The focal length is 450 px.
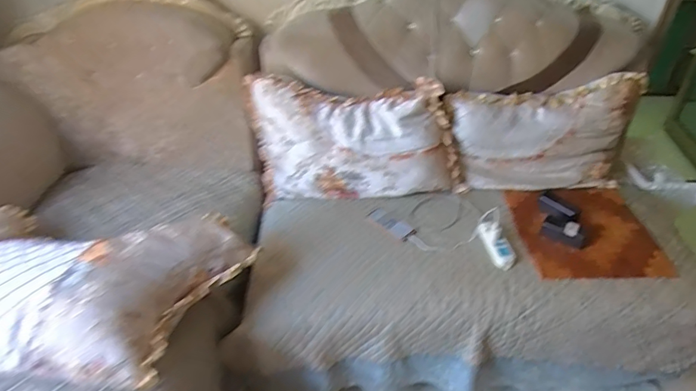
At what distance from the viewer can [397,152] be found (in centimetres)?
146.1

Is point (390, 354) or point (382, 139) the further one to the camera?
point (382, 139)

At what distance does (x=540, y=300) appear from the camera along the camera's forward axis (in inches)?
48.02

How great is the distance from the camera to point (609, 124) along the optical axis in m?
1.485

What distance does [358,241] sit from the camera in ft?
4.493

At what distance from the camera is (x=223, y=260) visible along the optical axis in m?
1.184

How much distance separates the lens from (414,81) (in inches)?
57.86

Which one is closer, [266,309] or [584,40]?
[266,309]

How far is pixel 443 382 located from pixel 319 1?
1339mm

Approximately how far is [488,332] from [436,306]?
0.534ft

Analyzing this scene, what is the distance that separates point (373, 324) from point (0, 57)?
1.620 meters

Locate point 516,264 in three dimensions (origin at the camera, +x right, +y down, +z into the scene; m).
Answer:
(0.488, 0.198, 1.273)

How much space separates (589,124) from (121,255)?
1467 mm

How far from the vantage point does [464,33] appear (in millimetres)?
1432

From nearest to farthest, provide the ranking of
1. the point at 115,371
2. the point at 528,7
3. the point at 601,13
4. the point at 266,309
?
the point at 115,371
the point at 266,309
the point at 528,7
the point at 601,13

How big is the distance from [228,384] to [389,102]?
0.995m

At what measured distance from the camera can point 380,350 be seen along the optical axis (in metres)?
1.264

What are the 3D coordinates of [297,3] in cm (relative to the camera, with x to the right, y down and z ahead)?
(-18.0, -69.2, 159.3)

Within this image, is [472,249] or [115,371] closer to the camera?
[115,371]

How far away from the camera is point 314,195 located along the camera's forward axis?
5.174 feet

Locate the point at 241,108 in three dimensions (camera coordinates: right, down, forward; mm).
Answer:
(-394, -325, 1673)

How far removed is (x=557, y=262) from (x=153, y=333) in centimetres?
106.8

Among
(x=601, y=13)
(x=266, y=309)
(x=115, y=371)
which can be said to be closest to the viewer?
(x=115, y=371)
